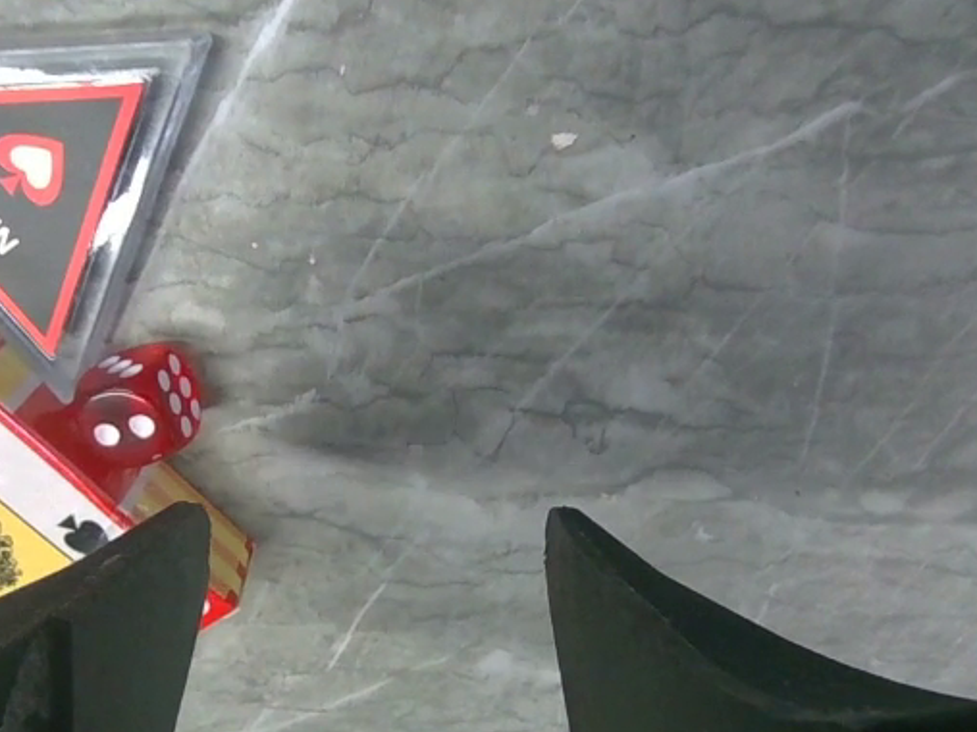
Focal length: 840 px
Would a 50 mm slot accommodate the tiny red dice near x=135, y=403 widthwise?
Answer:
yes
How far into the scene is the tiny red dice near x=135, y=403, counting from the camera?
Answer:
15.1 cm or so.
